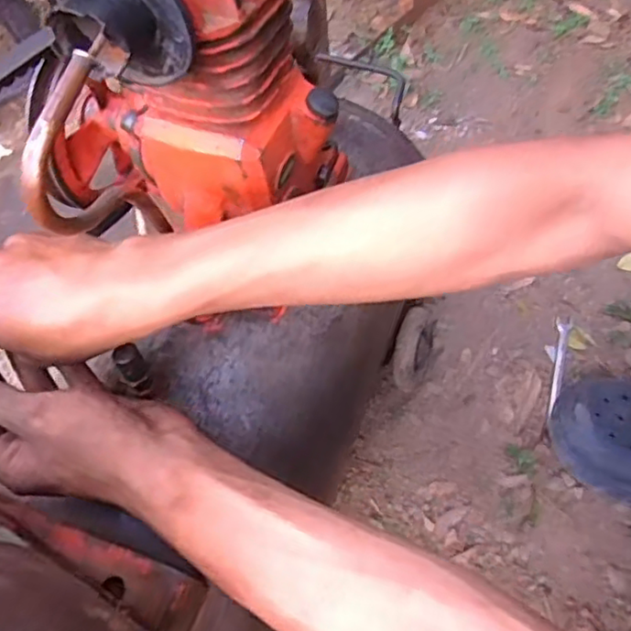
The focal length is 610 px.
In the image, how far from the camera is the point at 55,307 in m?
0.329

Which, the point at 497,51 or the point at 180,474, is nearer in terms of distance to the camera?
the point at 180,474

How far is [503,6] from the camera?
1.084 m

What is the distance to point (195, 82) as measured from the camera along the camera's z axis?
0.334 m

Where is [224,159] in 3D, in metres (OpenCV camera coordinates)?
(-0.057, -0.099, 0.379)

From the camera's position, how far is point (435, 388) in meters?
0.732

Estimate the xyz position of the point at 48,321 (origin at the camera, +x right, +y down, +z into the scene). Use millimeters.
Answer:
(-134, 0, 328)

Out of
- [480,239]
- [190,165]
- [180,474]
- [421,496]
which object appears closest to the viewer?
[480,239]

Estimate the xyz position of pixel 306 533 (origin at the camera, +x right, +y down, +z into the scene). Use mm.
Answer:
(-3, 104, 330)

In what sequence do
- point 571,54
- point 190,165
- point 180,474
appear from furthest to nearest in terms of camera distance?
point 571,54 → point 190,165 → point 180,474

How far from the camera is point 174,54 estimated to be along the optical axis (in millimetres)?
298

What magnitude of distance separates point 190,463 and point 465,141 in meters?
0.757

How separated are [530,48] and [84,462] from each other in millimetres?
1027

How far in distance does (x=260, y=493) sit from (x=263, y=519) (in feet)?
0.056

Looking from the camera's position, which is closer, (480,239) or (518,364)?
(480,239)

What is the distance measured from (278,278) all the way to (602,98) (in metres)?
0.860

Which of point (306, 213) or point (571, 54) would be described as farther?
point (571, 54)

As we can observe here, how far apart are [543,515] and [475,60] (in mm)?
759

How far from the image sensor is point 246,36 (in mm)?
312

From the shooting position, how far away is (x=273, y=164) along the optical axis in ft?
1.294

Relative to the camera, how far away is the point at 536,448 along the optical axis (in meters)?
0.684

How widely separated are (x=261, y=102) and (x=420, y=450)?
1.504 ft

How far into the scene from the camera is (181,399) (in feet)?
1.419
